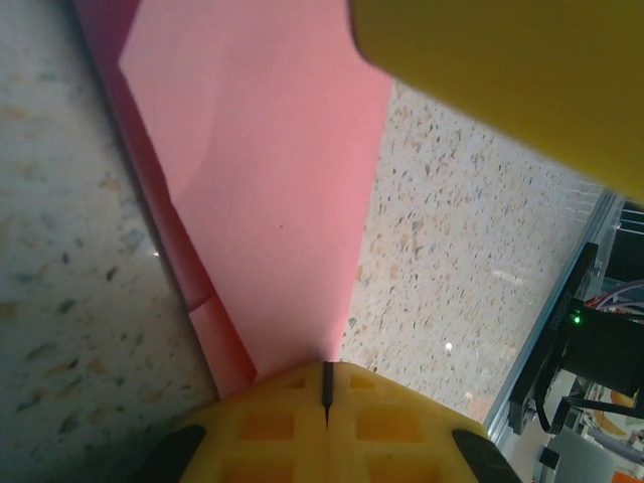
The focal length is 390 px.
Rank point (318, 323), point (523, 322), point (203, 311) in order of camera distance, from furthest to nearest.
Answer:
1. point (523, 322)
2. point (318, 323)
3. point (203, 311)

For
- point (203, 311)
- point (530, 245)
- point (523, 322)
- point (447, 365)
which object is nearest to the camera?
point (203, 311)

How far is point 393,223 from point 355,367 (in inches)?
1.51

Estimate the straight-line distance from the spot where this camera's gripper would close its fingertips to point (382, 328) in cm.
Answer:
2.8

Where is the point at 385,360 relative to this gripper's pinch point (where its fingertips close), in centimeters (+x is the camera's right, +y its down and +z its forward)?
(1.9, 0.3, 2.9)

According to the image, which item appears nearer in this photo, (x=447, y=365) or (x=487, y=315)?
(x=447, y=365)

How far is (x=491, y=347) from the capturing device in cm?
21.7

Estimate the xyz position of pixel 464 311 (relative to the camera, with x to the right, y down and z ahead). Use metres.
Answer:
(0.060, 0.030, 0.165)

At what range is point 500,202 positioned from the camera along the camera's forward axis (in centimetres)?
16.2

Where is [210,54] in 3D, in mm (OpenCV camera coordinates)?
(-15, -26, 53)

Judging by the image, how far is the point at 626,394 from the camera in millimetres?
314

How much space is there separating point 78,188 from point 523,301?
0.258 meters

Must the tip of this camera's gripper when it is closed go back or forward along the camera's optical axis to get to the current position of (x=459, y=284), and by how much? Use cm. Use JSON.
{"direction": "forward", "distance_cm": 5.9}

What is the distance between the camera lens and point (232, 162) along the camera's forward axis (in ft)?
0.199

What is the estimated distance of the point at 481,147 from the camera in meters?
0.133

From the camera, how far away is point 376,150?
0.279ft

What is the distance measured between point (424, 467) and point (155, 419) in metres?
0.043

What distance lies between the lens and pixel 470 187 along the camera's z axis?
13.5cm

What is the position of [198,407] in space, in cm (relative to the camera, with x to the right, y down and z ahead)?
(-2.2, 3.0, 7.0)

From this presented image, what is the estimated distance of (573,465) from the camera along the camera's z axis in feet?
4.114

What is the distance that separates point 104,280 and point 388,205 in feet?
0.220

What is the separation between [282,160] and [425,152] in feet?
0.171

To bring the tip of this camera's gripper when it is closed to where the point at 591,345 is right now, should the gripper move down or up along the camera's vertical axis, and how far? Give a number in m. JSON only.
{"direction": "down", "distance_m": 0.054}

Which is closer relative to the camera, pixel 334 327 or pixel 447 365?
pixel 334 327

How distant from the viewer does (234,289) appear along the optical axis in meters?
0.067

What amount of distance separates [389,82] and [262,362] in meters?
0.062

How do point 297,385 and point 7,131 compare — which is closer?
point 7,131
